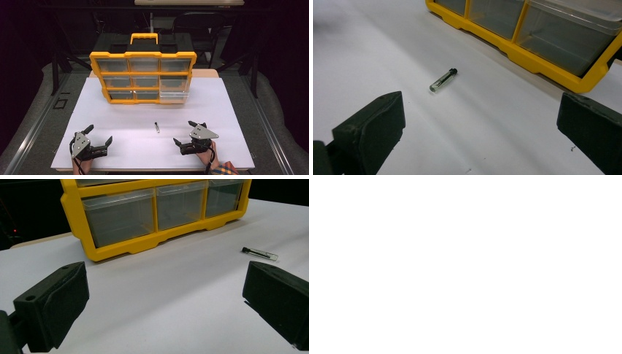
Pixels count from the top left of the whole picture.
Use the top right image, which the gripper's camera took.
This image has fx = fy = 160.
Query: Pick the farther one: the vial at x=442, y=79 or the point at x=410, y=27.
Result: The point at x=410, y=27
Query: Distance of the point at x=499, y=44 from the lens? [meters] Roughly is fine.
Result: 0.29 m
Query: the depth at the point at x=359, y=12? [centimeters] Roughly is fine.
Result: 36 cm
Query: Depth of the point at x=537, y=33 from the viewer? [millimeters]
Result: 242 mm
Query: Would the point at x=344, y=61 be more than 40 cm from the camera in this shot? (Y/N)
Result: N
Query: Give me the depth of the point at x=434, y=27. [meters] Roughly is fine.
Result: 0.35 m
